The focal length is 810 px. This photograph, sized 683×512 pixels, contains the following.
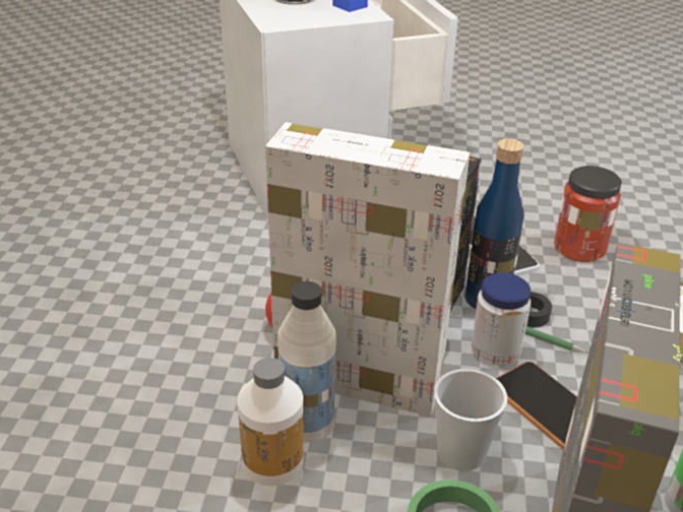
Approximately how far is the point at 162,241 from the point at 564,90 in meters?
0.91

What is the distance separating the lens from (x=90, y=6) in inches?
79.04

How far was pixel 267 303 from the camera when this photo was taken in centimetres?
99.7

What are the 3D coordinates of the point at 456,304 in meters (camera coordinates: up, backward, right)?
(-0.064, -1.081, 0.153)

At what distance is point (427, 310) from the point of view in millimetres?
831

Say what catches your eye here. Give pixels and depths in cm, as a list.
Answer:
- cup (469, 401): 86.8 cm
- bottle (270, 425): 78.2 cm
- jar (501, 318): 93.7 cm

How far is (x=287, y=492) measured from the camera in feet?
2.71

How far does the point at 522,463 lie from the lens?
0.86 meters

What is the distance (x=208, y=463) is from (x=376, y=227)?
1.008 feet

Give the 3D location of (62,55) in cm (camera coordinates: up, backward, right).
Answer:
(42.9, -175.1, -59.6)

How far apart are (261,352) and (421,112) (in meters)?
0.73

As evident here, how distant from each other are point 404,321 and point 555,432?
0.701 feet

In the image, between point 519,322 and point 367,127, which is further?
point 367,127

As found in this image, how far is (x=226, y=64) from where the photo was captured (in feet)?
4.39

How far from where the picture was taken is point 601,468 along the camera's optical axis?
1.819 ft

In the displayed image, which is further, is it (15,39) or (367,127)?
(15,39)

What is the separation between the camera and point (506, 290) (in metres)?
0.94
